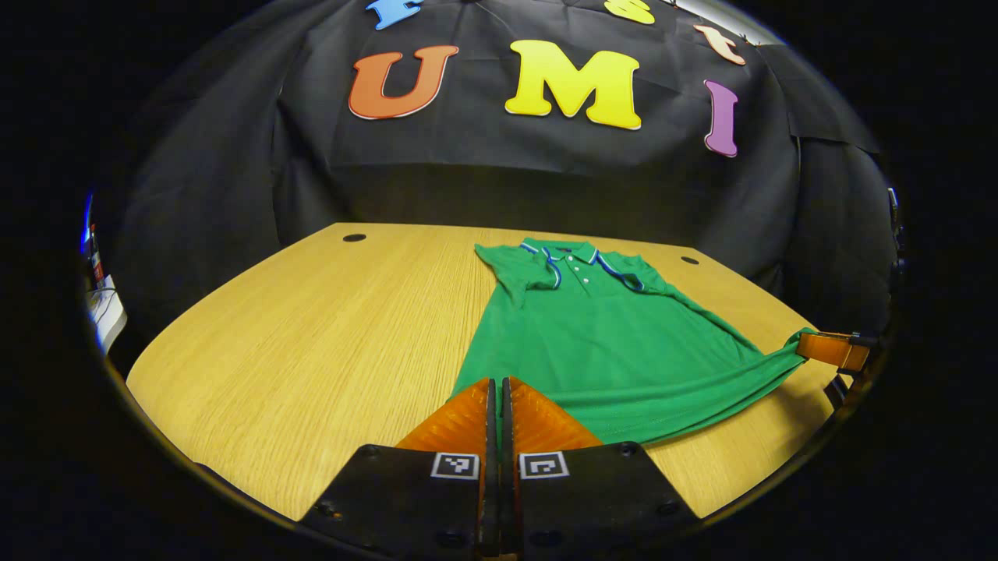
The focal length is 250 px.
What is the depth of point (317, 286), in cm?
31.3
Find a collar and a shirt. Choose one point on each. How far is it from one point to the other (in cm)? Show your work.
Collar: at (583, 252), depth ≈ 47.4 cm
Shirt: at (590, 329), depth ≈ 26.3 cm
Difference in the image plane ≈ 14.9 cm
Depth difference = 47.4 - 26.3 = 21.1 cm
Total distance = √(difference in the image plane² + depth difference²) = √(14.9² + 21.1²) = 25.8 cm
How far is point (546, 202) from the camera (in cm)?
61.1
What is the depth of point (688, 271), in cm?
45.8
